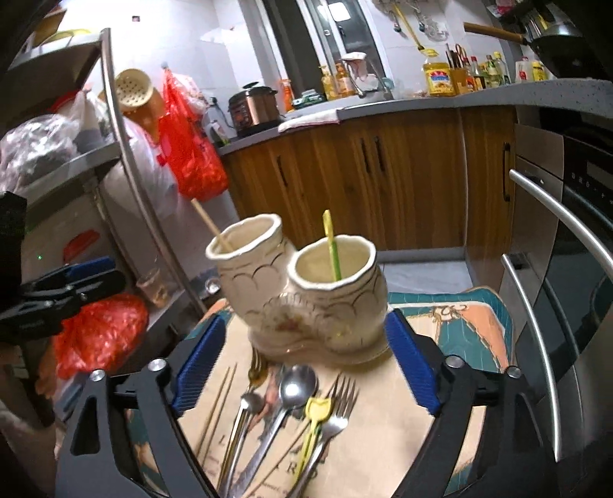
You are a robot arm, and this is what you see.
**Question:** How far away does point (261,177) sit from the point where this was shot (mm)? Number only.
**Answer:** 1140

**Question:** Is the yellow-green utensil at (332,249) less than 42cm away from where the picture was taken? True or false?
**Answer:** True

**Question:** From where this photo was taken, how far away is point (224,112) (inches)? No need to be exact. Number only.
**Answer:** 47

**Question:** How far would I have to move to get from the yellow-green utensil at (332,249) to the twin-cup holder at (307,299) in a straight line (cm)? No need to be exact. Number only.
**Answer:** 6

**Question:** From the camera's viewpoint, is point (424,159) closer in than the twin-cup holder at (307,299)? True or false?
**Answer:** False

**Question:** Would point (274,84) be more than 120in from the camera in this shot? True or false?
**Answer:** False

